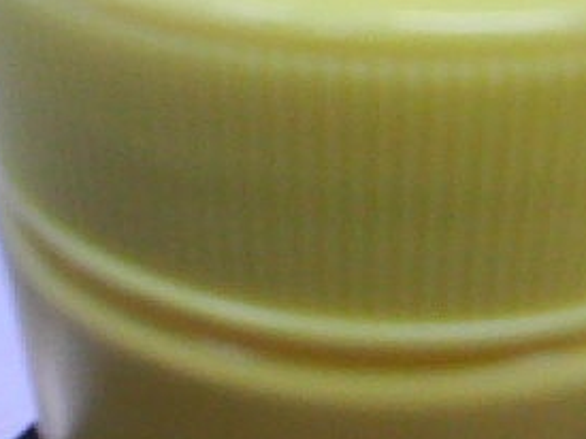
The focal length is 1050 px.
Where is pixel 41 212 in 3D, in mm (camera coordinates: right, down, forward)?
(-16, 0, 67)

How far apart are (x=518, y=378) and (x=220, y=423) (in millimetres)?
18

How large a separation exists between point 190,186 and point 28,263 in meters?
0.017

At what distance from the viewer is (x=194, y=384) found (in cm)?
6.4

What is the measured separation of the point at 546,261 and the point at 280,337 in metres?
0.016

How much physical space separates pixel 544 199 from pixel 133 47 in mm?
24

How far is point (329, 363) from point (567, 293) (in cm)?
1.5

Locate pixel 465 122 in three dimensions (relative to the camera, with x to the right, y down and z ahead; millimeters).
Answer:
(9, -5, 54)

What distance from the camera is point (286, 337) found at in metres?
0.061

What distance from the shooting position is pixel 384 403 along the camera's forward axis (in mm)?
61

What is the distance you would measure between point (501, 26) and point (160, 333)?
0.027 meters

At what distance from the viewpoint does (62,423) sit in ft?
0.250

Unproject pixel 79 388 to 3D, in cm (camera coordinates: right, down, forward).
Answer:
(-1.4, 1.1, 7.1)

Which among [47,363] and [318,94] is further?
[47,363]

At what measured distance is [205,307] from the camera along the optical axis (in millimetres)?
62

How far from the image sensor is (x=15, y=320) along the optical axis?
0.363 m

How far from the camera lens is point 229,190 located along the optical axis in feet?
0.188

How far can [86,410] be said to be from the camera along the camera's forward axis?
0.237 feet

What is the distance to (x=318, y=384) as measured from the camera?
61 mm

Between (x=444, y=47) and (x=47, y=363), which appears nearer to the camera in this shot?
(x=444, y=47)
